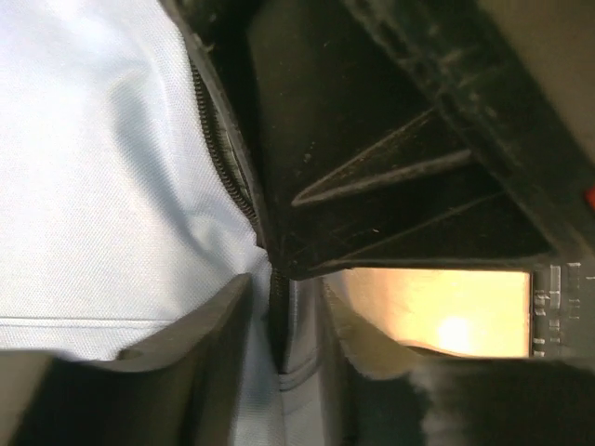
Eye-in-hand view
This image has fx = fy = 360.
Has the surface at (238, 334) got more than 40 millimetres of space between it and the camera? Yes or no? yes
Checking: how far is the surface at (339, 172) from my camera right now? 71 millimetres
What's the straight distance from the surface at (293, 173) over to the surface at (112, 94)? 114 millimetres
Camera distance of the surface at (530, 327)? 231 millimetres
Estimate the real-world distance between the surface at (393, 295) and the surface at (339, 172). 196 millimetres
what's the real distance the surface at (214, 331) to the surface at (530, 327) 223 millimetres
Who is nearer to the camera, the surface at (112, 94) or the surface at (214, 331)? the surface at (214, 331)
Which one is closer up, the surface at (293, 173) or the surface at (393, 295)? the surface at (293, 173)
